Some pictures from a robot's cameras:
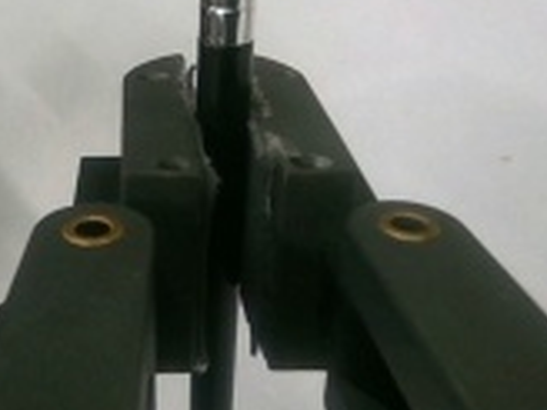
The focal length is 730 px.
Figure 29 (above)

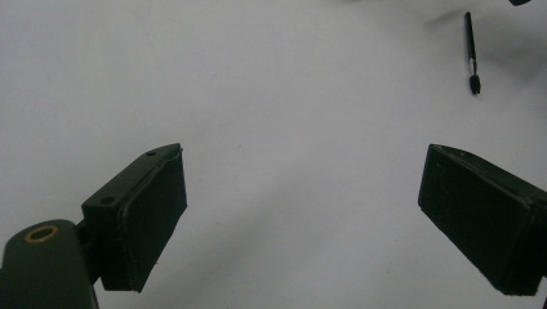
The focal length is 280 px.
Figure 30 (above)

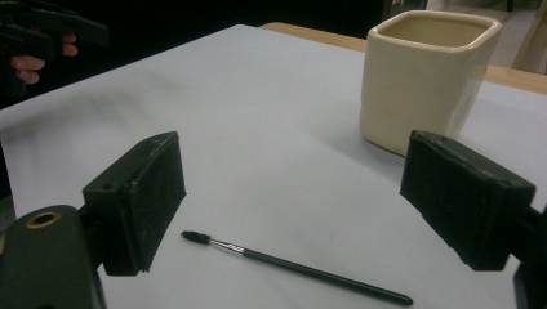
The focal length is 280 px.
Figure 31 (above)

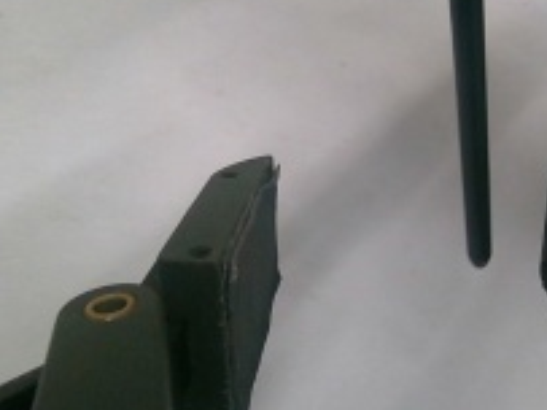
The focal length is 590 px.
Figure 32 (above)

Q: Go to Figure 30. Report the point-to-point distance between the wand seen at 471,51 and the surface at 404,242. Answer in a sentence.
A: In the real scene, the wand seen at 471,51 and the surface at 404,242 are separated by 25.5 cm, point to point.
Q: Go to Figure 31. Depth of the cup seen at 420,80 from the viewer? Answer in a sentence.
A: The distance between the lens and the cup seen at 420,80 is 20.9 cm.
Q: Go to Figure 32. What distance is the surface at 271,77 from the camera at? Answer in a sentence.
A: The surface at 271,77 sits 19.4 cm from the camera.
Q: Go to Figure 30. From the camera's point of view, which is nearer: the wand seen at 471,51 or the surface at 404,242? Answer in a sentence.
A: Of the two, the wand seen at 471,51 and the surface at 404,242, the one nearest the camera is the surface at 404,242.
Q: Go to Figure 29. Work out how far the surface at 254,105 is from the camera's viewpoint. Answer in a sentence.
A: The surface at 254,105 sits 9.9 cm from the camera.
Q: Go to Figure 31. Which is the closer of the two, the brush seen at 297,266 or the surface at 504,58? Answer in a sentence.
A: The nearer to the camera, of the brush seen at 297,266 and the surface at 504,58, is the brush seen at 297,266.
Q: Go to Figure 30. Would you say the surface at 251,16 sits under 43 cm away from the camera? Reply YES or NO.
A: YES.
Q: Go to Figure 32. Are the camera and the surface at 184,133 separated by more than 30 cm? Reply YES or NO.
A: NO.
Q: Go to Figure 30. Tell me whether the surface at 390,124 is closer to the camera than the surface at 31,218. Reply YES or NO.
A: NO.
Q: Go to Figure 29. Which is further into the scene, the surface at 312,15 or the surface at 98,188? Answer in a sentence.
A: Out of the surface at 312,15 and the surface at 98,188, the one further from the camera is the surface at 312,15.
